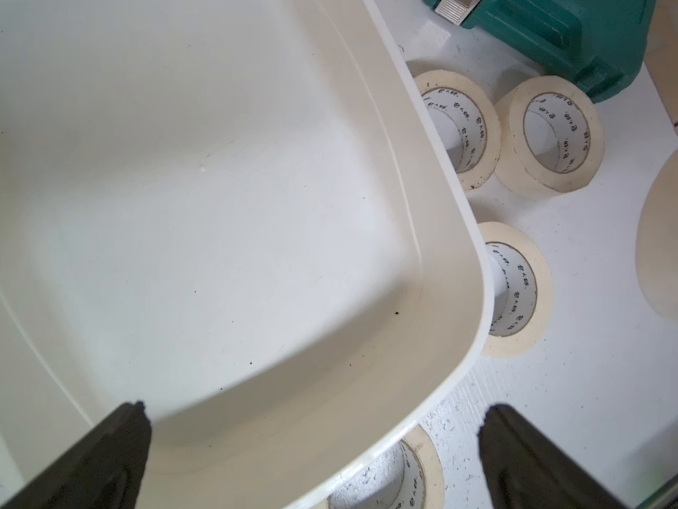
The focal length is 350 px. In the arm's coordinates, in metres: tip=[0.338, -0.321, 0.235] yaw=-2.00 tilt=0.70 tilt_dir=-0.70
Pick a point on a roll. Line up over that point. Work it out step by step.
Roll: at (551, 123)
Going straight down, the gripper lands at: (262, 339)
Error right in the picture: about 0.316 m
Error up in the picture: about 0.211 m
Picture right, in the arm's axes = (cos(yaw), sin(yaw)) = (cos(-2.00), sin(-2.00)) = (-0.416, -0.909)
Picture up, in the arm's axes = (-sin(yaw), cos(yaw)) = (0.909, -0.416)
Move = error right * picture right + error up * picture up = 0.316 * (-0.416, -0.909) + 0.211 * (0.909, -0.416) = (0.060, -0.375) m
New position = tip + move = (0.338, -0.321) + (0.060, -0.375) = (0.398, -0.696) m
Length of the move = sqrt(0.060^2 + (-0.375)^2) = 0.380 m
Lined up before the move (within 0.02 m)? 0.380 >= 0.02, so no
